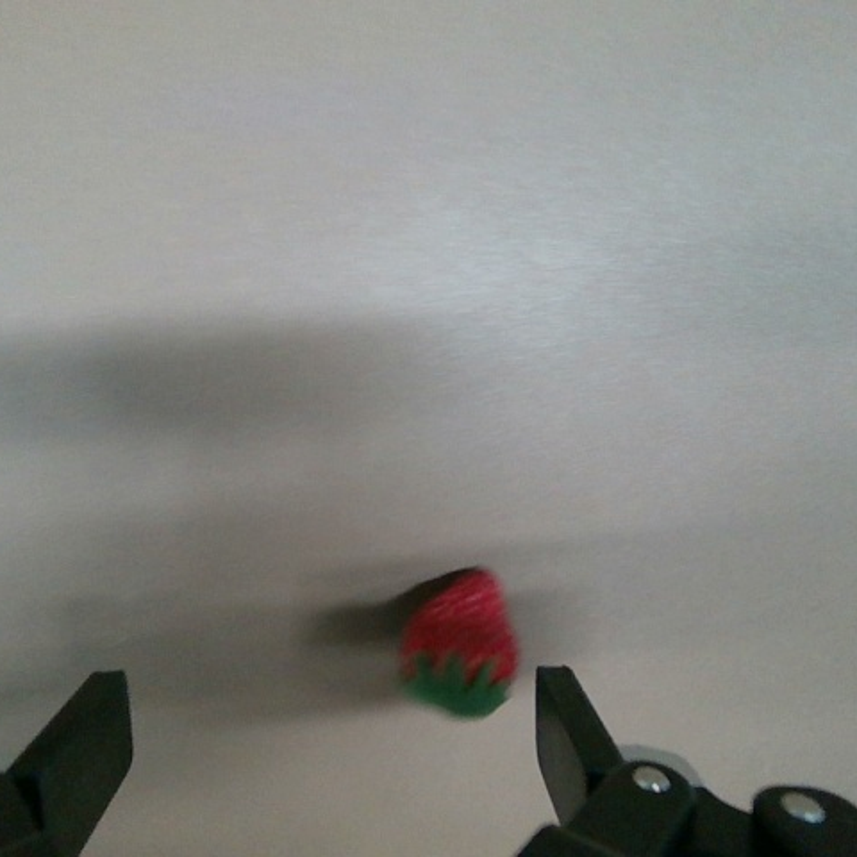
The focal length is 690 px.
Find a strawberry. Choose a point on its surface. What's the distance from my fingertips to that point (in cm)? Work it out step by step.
Where the fingertips would meet: at (333, 682), depth ~ 16.4 cm
Strawberry: at (459, 647), depth ~ 17.6 cm
Ahead = object depth - fingertip depth = 17.6 - 16.4 = 1.2 cm
Right of the fingertips ~ 3.1 cm
Down from the fingertips ~ -0.5 cm
Straight-line distance = sqrt(ahead**2 + right**2 + down**2) = sqrt(1.2**2 + 3.1**2 + (-0.5)**2) = 3.4 cm
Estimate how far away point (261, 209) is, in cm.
18.0
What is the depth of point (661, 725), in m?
0.205
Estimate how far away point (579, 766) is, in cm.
11.5
